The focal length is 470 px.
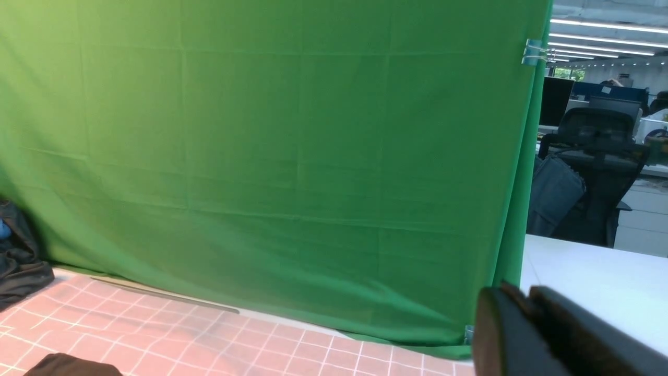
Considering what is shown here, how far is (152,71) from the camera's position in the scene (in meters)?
0.718

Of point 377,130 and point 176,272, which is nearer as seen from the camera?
point 377,130

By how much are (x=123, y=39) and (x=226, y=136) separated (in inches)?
8.21

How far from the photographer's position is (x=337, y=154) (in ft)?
2.276

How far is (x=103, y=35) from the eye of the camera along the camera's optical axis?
71.8 centimetres

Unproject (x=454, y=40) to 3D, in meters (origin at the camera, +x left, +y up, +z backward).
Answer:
(-0.142, 0.199, -0.606)

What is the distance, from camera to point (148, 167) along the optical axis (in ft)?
2.557

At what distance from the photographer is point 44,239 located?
88.5 centimetres

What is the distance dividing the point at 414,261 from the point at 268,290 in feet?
0.837

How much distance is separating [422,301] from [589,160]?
162.4 cm

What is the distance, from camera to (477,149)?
64.5 cm

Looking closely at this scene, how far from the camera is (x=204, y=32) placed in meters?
0.678

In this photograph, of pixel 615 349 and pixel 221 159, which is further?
pixel 221 159

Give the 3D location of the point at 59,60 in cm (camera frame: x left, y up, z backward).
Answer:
(44.8, 21.5, -75.1)

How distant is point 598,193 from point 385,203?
1710 millimetres

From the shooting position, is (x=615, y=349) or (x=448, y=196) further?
(x=448, y=196)

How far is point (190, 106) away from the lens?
2.367ft

